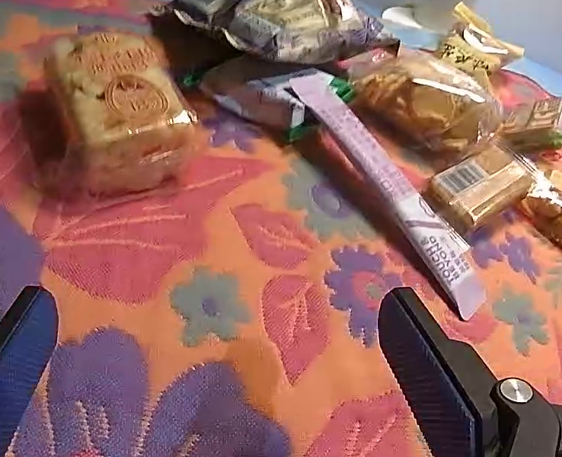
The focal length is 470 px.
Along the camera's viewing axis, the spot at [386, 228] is 0.215 metres out.
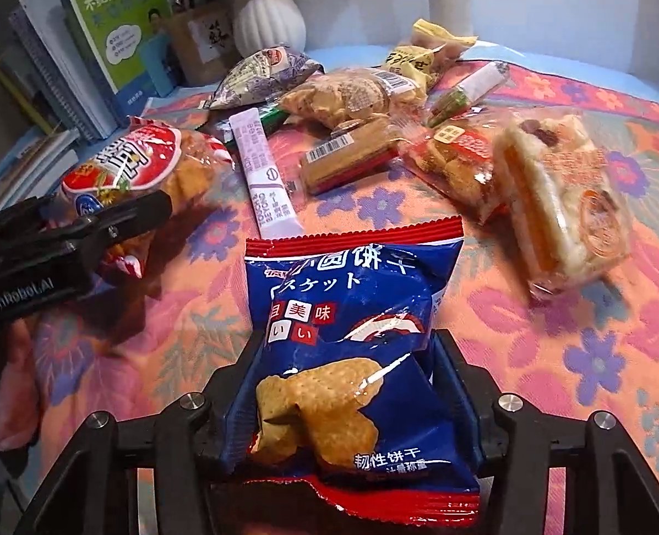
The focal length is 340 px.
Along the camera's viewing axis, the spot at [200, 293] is 0.176 metres out.
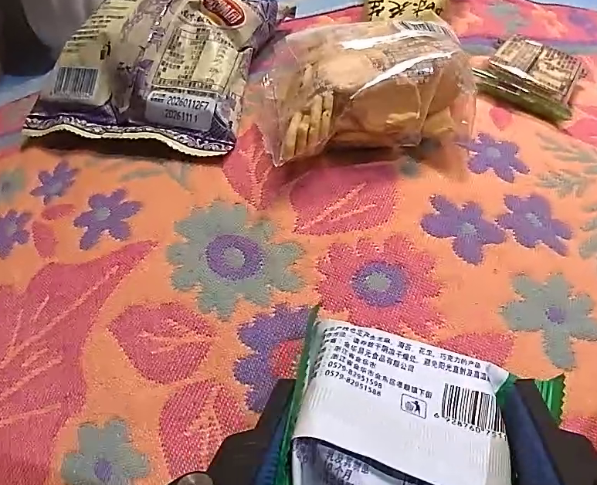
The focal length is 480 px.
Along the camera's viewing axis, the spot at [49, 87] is 0.210 metres out.
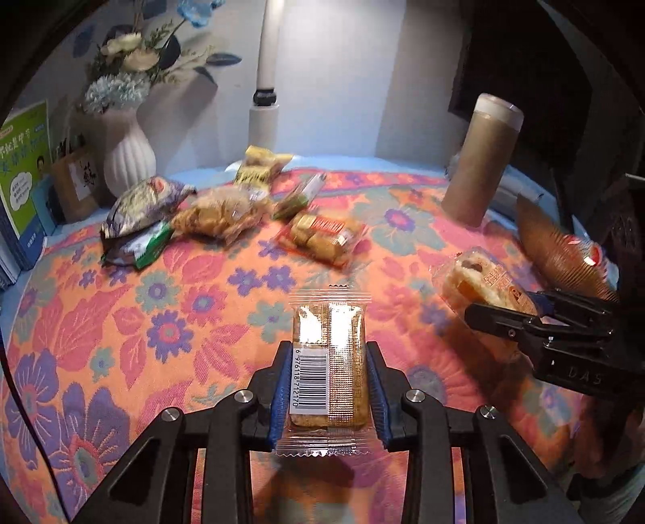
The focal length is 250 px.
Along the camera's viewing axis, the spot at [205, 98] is 0.299 metres out.
